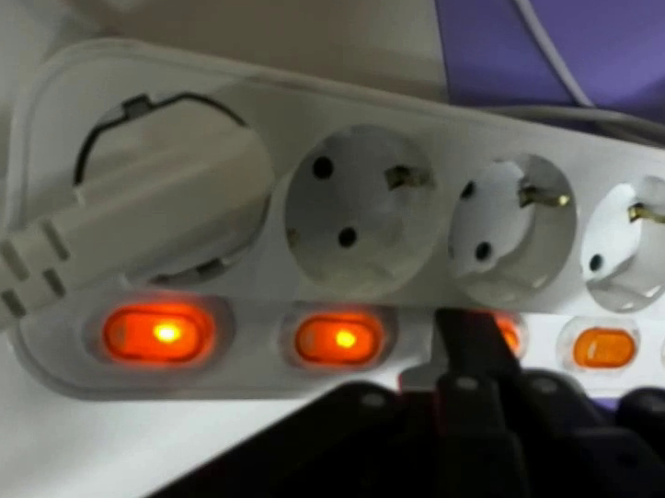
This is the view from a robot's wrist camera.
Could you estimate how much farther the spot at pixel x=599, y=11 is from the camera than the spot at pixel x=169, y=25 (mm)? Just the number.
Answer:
46
